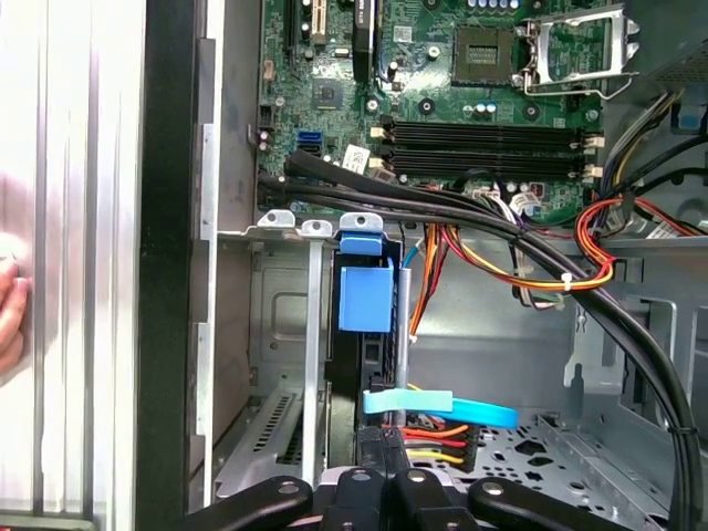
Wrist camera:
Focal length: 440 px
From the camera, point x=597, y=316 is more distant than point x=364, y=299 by 0.06 m.
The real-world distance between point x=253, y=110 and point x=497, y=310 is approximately 0.23 m.
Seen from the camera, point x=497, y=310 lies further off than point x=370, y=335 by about 0.16 m.
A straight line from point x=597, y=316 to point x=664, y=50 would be 0.17 m long.
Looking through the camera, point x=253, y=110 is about 0.31 m away.
